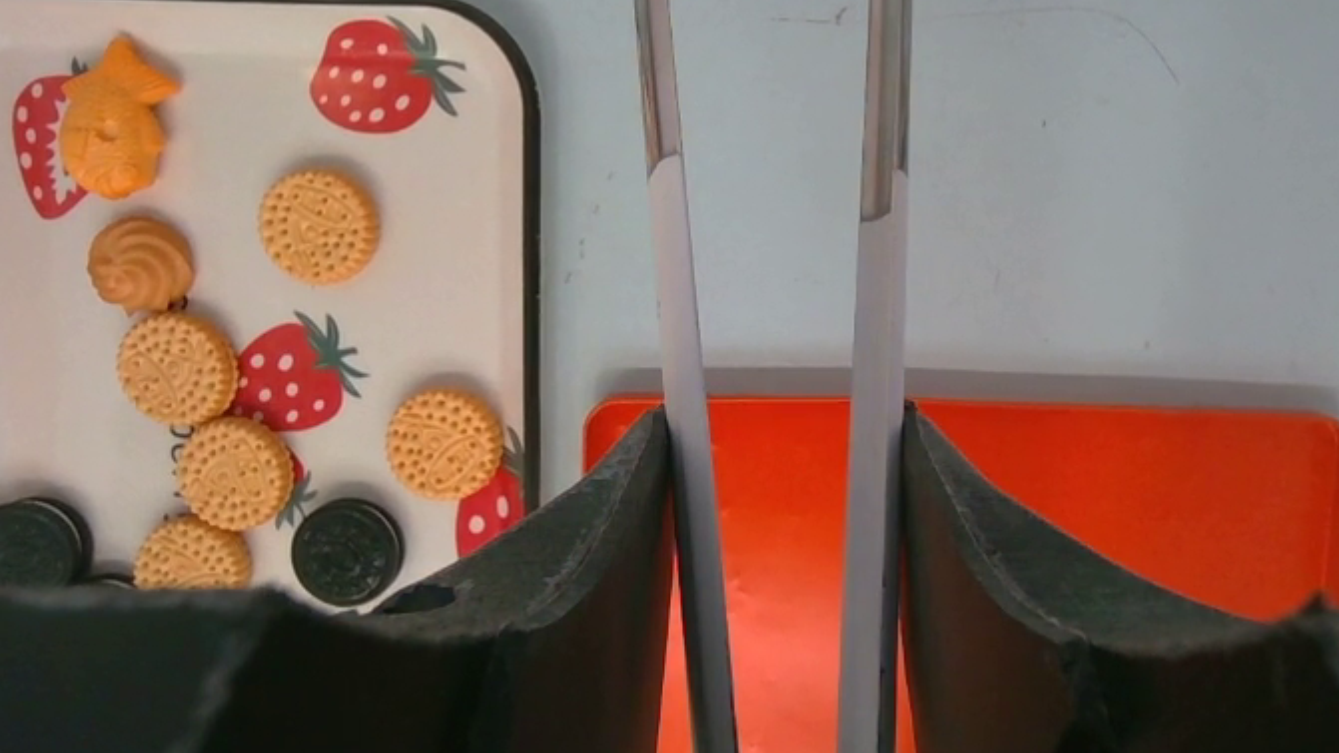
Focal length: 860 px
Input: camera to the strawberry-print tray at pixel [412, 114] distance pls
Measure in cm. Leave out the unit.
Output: 35.7
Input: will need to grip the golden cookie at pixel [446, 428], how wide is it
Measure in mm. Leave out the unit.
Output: 51
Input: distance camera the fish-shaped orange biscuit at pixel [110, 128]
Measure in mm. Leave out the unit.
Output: 347
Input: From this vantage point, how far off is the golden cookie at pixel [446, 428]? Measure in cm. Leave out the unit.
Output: 36.2
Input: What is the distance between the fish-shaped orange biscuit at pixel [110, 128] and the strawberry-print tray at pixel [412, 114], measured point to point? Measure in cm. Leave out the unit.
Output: 12.0
